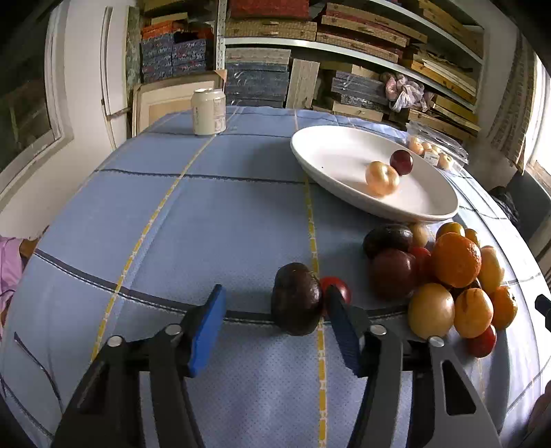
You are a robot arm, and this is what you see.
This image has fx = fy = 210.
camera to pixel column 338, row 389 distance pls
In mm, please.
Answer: approximately 99 millimeters
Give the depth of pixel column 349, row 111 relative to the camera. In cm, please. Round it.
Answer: approximately 110 centimeters
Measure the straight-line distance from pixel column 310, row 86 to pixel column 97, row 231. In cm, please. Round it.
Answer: approximately 134 centimeters
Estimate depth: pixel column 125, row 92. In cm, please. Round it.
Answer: approximately 88 centimeters
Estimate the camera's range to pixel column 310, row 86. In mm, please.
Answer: approximately 1059 millimeters
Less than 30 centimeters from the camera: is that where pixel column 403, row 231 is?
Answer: yep
